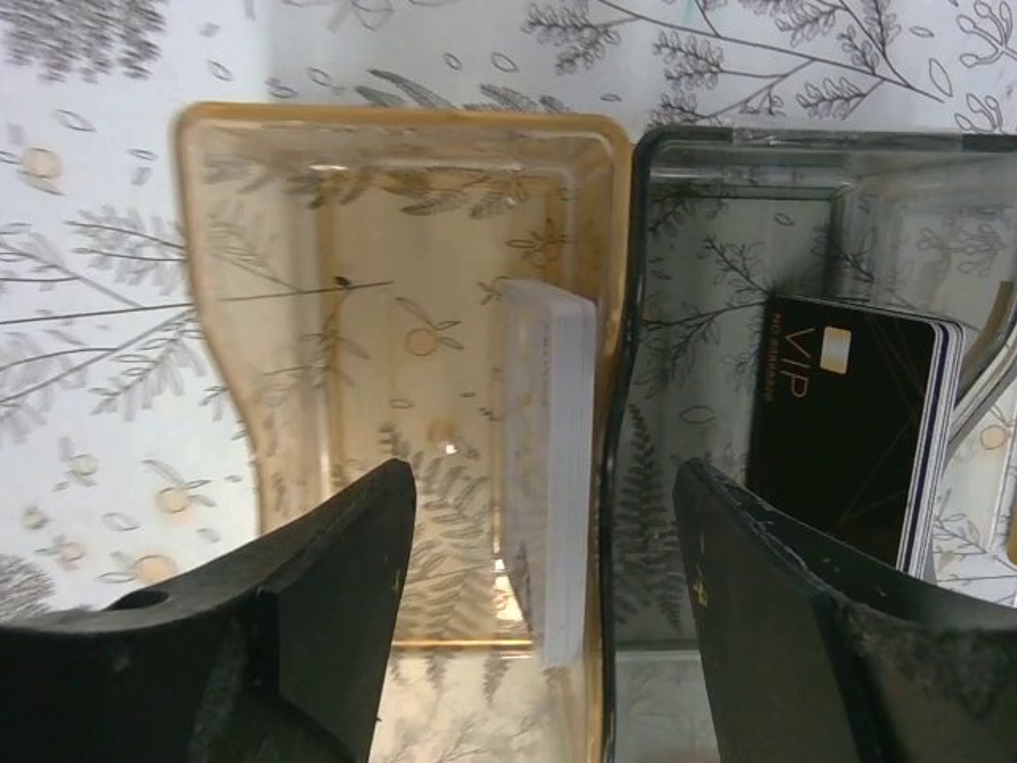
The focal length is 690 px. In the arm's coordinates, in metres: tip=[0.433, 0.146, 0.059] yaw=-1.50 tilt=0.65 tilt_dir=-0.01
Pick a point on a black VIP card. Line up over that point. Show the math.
Black VIP card: pixel (850, 356)
Going straight down, the gripper lands at: (543, 473)
Error right in the image ≈ 0.078 m
Error up in the image ≈ 0.021 m
Image right, in the arm's axes = (cos(yaw), sin(yaw)) = (cos(-1.50), sin(-1.50)) = (0.071, -0.997)
Image up, in the arm's axes = (-sin(yaw), cos(yaw)) = (0.997, 0.071)
Move = error right * image right + error up * image up = 0.078 * (0.071, -0.997) + 0.021 * (0.997, 0.071) = (0.026, -0.076) m
Goal = tip + move = (0.433, 0.146) + (0.026, -0.076) = (0.459, 0.070) m
Length of the move = sqrt(0.026^2 + (-0.076)^2) = 0.080 m
Lined up already (within 0.02 m)? 0.080 >= 0.02, so no
